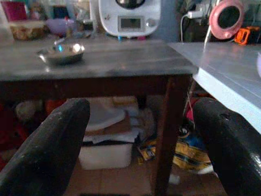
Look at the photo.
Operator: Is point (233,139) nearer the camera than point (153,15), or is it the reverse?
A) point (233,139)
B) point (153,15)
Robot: A) point (233,139)
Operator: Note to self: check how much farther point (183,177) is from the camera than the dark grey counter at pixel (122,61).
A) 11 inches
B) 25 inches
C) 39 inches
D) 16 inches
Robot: D) 16 inches
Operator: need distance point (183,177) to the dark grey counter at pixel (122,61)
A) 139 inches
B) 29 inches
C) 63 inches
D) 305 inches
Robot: B) 29 inches
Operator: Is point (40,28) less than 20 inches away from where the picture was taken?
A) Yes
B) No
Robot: B) No
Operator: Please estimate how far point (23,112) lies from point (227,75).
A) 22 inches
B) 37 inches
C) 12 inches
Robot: B) 37 inches
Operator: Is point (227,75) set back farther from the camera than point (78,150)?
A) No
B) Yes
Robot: B) Yes
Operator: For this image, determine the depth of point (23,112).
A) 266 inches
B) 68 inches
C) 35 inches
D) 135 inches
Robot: C) 35 inches
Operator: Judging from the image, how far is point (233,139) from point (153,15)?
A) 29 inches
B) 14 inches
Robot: A) 29 inches
